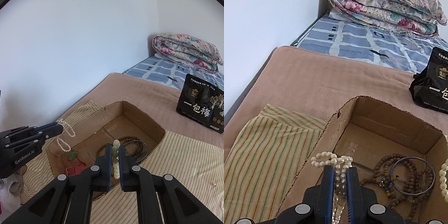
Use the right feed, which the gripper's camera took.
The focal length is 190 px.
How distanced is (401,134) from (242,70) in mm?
337

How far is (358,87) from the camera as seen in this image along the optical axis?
0.452 meters

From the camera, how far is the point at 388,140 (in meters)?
0.319

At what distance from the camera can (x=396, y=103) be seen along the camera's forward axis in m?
0.430

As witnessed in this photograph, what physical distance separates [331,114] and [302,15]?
557 millimetres

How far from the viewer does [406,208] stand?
0.740ft

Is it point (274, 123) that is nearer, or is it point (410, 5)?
point (274, 123)

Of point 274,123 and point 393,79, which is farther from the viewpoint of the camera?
point 393,79

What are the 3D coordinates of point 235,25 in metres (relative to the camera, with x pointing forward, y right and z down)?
(0.284, -0.181, -0.159)

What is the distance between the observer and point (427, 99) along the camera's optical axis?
0.430m

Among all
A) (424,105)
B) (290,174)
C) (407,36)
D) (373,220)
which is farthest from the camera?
(407,36)

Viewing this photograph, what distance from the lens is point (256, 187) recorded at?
21.7cm

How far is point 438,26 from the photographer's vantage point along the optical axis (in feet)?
3.230

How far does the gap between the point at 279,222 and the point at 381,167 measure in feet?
0.744

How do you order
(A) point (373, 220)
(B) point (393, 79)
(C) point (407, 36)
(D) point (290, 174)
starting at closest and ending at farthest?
(A) point (373, 220) → (D) point (290, 174) → (B) point (393, 79) → (C) point (407, 36)

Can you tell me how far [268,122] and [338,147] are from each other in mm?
124

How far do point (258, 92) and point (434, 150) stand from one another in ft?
1.158

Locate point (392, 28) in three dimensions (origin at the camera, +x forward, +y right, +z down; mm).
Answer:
(1045, 339, -514)

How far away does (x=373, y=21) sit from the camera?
1023 millimetres

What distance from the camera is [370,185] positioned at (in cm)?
24.8

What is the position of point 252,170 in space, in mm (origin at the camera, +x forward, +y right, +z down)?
(232, -115, 78)

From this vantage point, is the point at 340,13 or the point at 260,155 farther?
the point at 340,13
